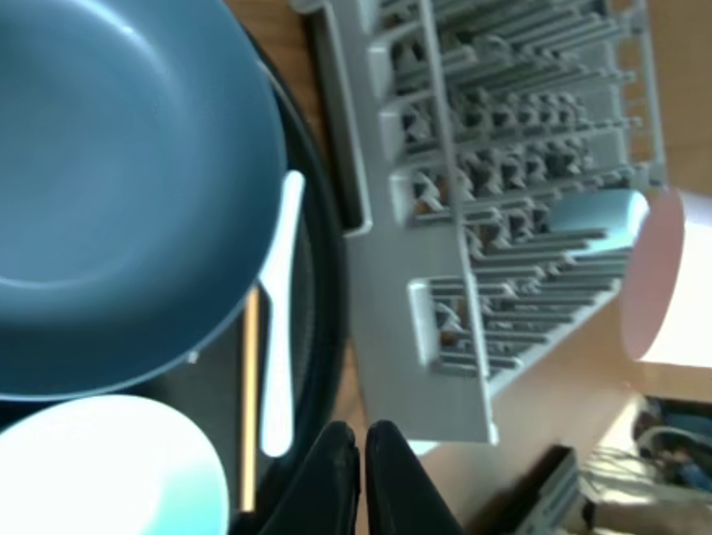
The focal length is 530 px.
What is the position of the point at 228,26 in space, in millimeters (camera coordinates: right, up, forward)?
(-63, 119, 260)

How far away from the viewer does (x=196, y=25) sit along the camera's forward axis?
260 mm

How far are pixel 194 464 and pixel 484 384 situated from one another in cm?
17.2

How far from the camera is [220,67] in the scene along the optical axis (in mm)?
270

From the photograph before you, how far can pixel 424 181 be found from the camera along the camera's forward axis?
1.079 ft

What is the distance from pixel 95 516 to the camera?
0.25 m

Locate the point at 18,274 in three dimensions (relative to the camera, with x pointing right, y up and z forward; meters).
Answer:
(-0.147, -0.003, 0.230)

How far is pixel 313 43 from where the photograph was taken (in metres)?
0.35

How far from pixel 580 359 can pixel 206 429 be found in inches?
21.66

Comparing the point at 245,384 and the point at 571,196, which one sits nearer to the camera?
the point at 245,384

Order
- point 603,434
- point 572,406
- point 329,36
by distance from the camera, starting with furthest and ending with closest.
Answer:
point 603,434
point 572,406
point 329,36

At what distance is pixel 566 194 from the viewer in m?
0.57

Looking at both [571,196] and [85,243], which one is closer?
[85,243]

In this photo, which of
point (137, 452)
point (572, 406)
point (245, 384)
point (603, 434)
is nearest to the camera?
point (137, 452)

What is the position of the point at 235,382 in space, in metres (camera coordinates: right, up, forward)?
(-0.069, -0.066, 0.306)

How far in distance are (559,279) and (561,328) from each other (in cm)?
6.4

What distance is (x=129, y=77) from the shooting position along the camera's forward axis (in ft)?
0.87

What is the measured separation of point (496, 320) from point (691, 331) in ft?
0.94

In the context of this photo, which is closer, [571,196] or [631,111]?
[571,196]

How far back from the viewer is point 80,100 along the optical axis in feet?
0.82

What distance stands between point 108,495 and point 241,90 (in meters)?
0.21

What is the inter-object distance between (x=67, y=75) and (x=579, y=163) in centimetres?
58.4

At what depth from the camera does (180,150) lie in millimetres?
281
